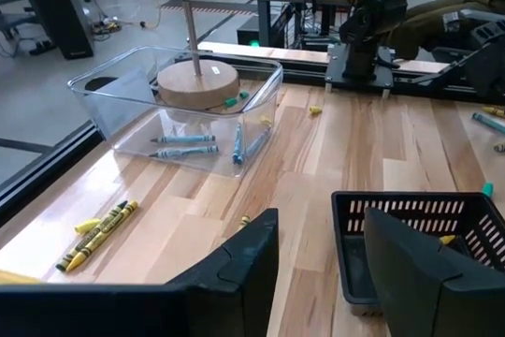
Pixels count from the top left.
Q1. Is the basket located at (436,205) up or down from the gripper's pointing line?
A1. Down

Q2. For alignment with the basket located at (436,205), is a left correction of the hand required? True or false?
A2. False

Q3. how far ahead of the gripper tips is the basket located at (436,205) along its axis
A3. 7.0 inches

